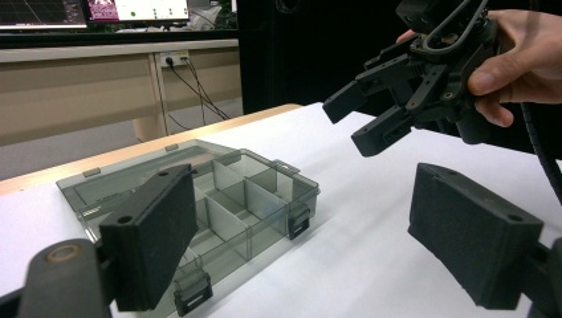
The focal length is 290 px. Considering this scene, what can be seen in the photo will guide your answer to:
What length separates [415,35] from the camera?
0.25m

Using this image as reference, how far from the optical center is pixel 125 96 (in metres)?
1.09

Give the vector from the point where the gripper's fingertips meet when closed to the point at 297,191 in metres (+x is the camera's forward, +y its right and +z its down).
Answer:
(0.212, 0.010, 0.031)

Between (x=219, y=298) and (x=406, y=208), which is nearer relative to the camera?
(x=219, y=298)

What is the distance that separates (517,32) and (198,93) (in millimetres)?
1216

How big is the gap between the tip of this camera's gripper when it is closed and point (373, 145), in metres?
0.11

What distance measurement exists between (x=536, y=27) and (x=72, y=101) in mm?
1205

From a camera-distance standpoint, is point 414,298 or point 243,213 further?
point 243,213

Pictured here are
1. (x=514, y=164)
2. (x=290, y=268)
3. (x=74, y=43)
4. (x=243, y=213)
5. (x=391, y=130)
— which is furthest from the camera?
(x=74, y=43)

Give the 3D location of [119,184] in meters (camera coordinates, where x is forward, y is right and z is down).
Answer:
(0.366, -0.204, 0.034)

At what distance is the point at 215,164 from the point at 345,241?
0.563 feet

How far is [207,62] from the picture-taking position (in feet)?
4.15

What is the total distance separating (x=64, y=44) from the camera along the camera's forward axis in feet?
2.98

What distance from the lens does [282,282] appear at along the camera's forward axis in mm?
237

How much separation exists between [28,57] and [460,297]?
3.901 feet

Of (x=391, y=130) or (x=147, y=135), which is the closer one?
(x=391, y=130)

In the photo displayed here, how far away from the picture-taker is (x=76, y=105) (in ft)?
3.29

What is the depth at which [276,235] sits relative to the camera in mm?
271

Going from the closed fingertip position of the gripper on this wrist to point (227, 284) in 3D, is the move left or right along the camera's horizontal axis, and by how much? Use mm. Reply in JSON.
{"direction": "left", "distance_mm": 54}

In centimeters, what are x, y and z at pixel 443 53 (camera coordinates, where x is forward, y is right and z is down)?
(20.7, 11.9, -7.6)

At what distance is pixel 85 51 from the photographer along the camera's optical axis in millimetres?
947

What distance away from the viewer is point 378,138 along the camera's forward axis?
0.21 metres

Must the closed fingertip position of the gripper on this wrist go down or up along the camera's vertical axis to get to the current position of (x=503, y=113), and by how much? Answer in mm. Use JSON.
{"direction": "up", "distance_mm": 40}

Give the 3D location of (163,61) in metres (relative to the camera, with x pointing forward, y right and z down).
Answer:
(1.144, -0.464, -0.387)

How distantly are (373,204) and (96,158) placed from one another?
1.445ft

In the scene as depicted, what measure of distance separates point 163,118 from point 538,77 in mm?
1202

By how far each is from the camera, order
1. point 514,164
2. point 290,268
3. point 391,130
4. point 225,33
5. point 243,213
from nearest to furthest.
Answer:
point 391,130, point 290,268, point 243,213, point 514,164, point 225,33
